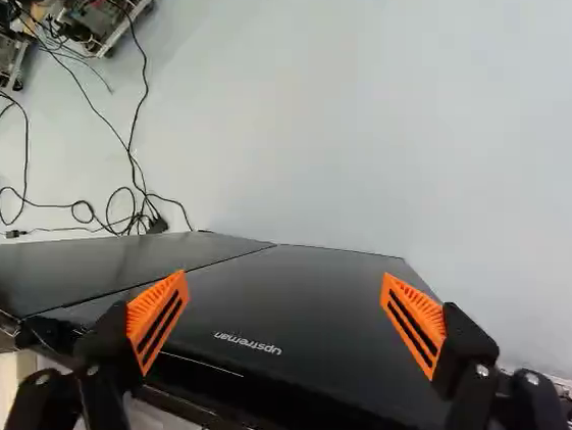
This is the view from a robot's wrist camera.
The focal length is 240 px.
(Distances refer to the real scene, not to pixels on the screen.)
the spot at pixel column 261, row 42 ↔ the spot at pixel column 63, row 327 distance:
1.178 m
the spot at pixel column 347, row 0 ↔ the spot at pixel column 44, row 94 distance:
1.879 m
the spot at pixel column 14, row 85 ↔ the spot at pixel column 454, row 224 distance:
2.702 m
depth of the spot at pixel column 63, row 327:
0.236 m
